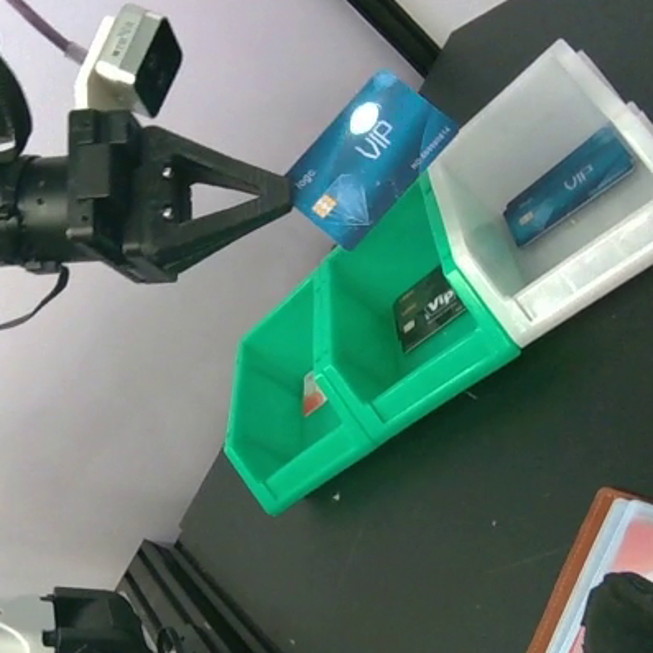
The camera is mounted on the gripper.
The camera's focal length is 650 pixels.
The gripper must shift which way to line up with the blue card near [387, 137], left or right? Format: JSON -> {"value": "right"}
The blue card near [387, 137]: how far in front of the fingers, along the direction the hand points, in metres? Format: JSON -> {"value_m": 0.279}
